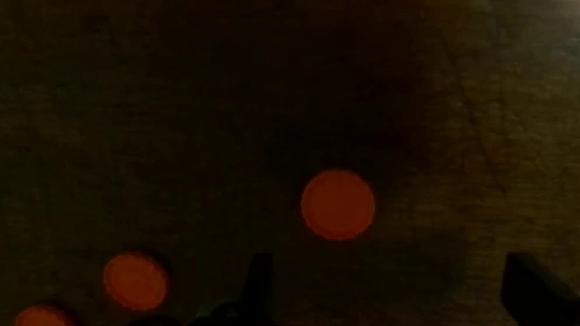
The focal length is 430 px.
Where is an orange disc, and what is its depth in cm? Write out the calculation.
Position in the image: (338, 203)
Opposite edges: (301, 205), (374, 205)
Size in the image = 374 - 301 = 73 px
Physical size ≈ 3.1 cm
Distance from the camera = focal length * physical size / size in the image = 430 * 3.1 / 73 = 18.3 cm
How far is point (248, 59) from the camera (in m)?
0.17
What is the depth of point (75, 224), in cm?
20.8
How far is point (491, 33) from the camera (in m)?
0.15
